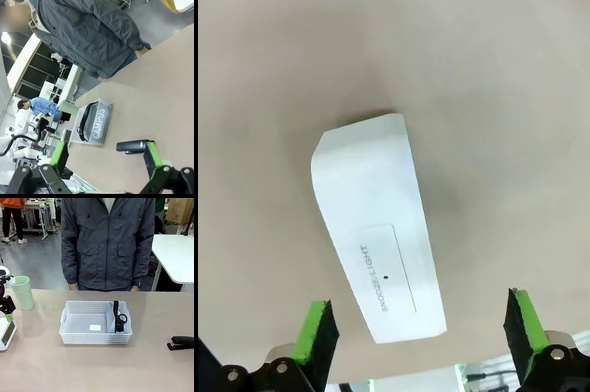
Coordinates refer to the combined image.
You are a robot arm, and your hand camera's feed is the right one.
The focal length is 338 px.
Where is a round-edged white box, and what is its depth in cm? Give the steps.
Pixel: (373, 222)
Edge pixels: (331, 242), (425, 222)
Size in pixels = √((425 − 331)² + (242 − 222)²) = 96 px
Real size ≈ 4.7 cm
Distance = focal length × real size / size in pixels = 338 × 4.7 / 96 = 16.5 cm
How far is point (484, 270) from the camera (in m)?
0.278
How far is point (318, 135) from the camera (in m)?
0.211
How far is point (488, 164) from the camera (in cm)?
22.9
